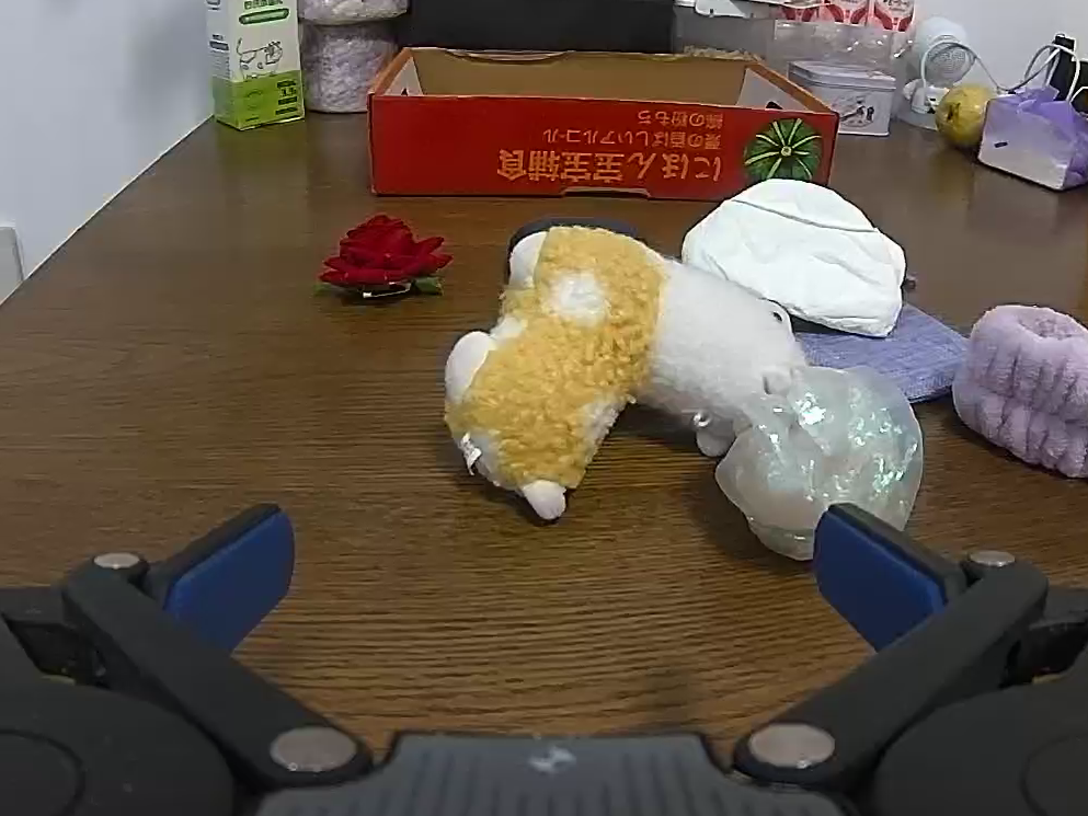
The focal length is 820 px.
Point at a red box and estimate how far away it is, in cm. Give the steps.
Pixel: (518, 125)
Edges: (369, 120), (836, 129)
Apparent size = sqrt((836 - 369)**2 + (129 - 120)**2) = 467 px
True size ~ 32.0 cm
Distance = focal length * true size / apparent size = 820 * 32.0 / 467 = 56.2 cm
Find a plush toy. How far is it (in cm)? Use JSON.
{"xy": [604, 323], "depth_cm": 27.5}
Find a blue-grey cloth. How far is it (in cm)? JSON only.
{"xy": [920, 353], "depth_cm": 36.4}
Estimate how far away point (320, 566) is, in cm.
24.2
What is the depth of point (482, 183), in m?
0.548
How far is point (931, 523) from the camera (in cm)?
26.5
